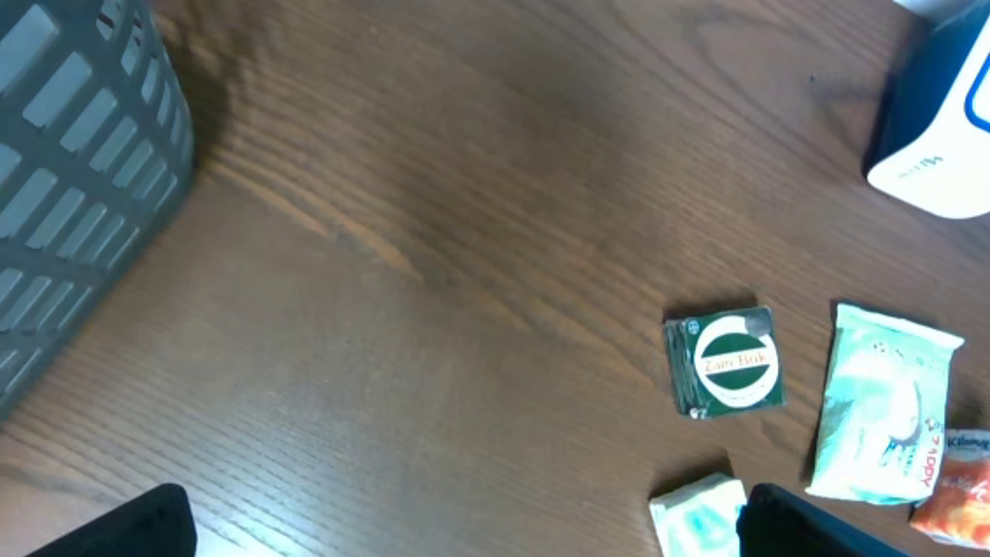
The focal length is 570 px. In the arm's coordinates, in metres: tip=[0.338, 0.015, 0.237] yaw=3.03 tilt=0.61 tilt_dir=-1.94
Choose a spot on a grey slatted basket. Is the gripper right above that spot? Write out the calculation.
Grey slatted basket: pixel (46, 123)
Where the gripper would land: (384, 428)
Error right in the image: about -0.119 m
Error up in the image: about 0.105 m
Image right, in the arm's axes = (cos(yaw), sin(yaw)) = (cos(3.03), sin(3.03)) = (-0.994, 0.111)
Image up, in the arm's axes = (-sin(yaw), cos(yaw)) = (-0.111, -0.994)
Move = error right * image right + error up * image up = -0.119 * (-0.994, 0.111) + 0.105 * (-0.111, -0.994) = (0.107, -0.118) m
New position = tip + move = (0.338, 0.015) + (0.107, -0.118) = (0.445, -0.103) m
Length of the move = sqrt(0.107^2 + (-0.118)^2) = 0.159 m
Lined up (within 0.02 m)? 0.159 >= 0.02, so no
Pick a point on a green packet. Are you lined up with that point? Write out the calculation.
Green packet: pixel (724, 358)
Where the gripper would land: (384, 428)
Error right in the image: about 0.202 m
Error up in the image: about 0.044 m
Image right, in the arm's axes = (cos(yaw), sin(yaw)) = (cos(3.03), sin(3.03)) = (-0.994, 0.111)
Image up, in the arm's axes = (-sin(yaw), cos(yaw)) = (-0.111, -0.994)
Move = error right * image right + error up * image up = 0.202 * (-0.994, 0.111) + 0.044 * (-0.111, -0.994) = (-0.206, -0.021) m
New position = tip + move = (0.338, 0.015) + (-0.206, -0.021) = (0.132, -0.006) m
Length of the move = sqrt((-0.206)^2 + (-0.021)^2) = 0.207 m
Lined up (within 0.02 m)? 0.207 >= 0.02, so no
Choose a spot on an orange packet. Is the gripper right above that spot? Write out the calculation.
Orange packet: pixel (969, 510)
Where the gripper would land: (384, 428)
Error right in the image: about 0.357 m
Error up in the image: about -0.048 m
Image right, in the arm's axes = (cos(yaw), sin(yaw)) = (cos(3.03), sin(3.03)) = (-0.994, 0.111)
Image up, in the arm's axes = (-sin(yaw), cos(yaw)) = (-0.111, -0.994)
Move = error right * image right + error up * image up = 0.357 * (-0.994, 0.111) + (-0.048) * (-0.111, -0.994) = (-0.350, 0.087) m
New position = tip + move = (0.338, 0.015) + (-0.350, 0.087) = (-0.012, 0.102) m
Length of the move = sqrt((-0.350)^2 + 0.087^2) = 0.361 m
Lined up (within 0.02 m)? 0.361 >= 0.02, so no
